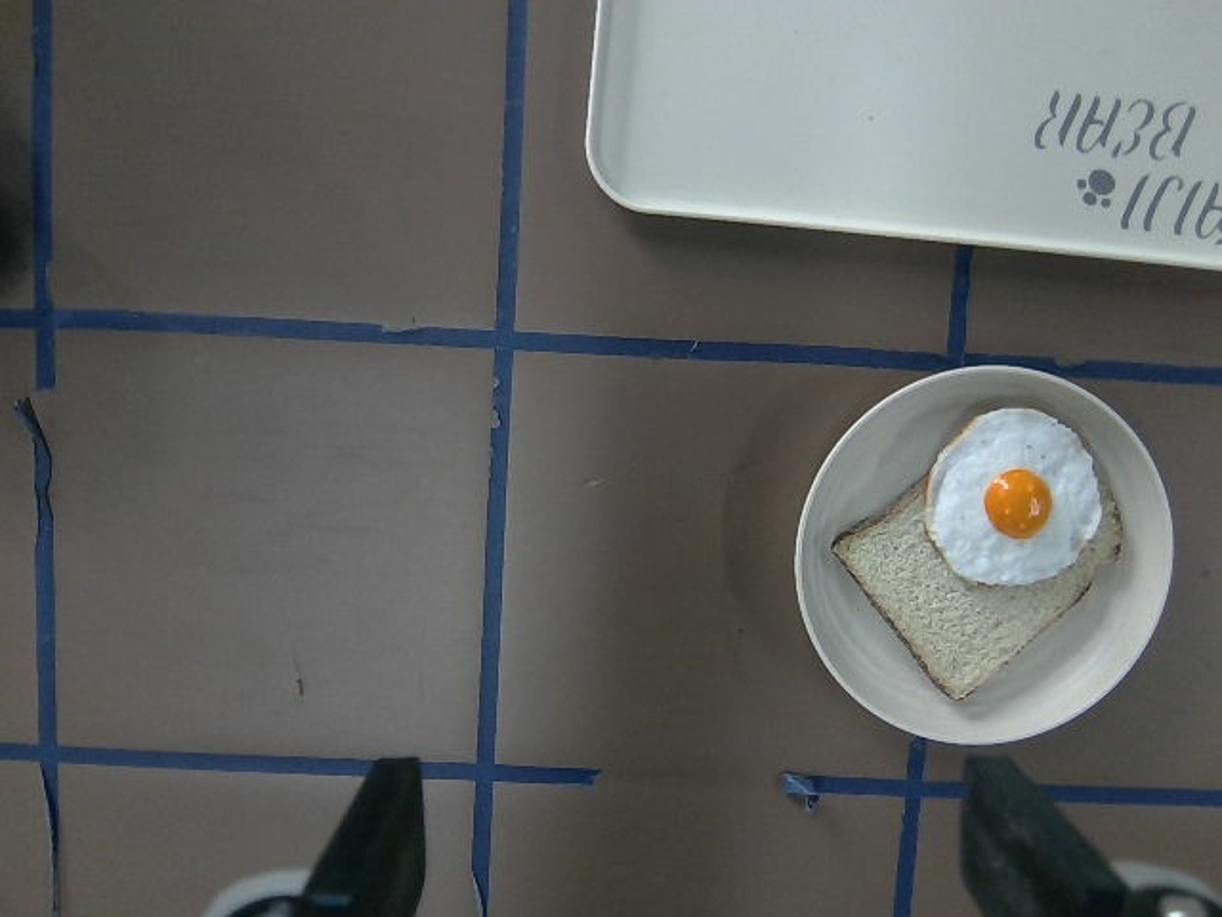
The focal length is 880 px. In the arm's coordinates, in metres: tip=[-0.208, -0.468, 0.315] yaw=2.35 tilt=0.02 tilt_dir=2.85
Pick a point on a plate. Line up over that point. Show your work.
Plate: at (1089, 650)
Where the gripper would land: (628, 510)
Gap right in the image ≈ 0.248 m
Gap up in the image ≈ -0.078 m
Image right, in the arm's axes = (cos(yaw), sin(yaw)) = (cos(2.35), sin(2.35)) = (-0.703, 0.711)
Image up, in the arm's axes = (-sin(yaw), cos(yaw)) = (-0.711, -0.703)
Move = gap right * image right + gap up * image up = 0.248 * (-0.703, 0.711) + (-0.078) * (-0.711, -0.703) = (-0.119, 0.231) m
Goal = tip + move = (-0.208, -0.468) + (-0.119, 0.231) = (-0.327, -0.237) m
Distance to move = sqrt((-0.119)^2 + 0.231^2) = 0.260 m
Lined up before moving (within 0.02 m)? 0.260 >= 0.02, so no
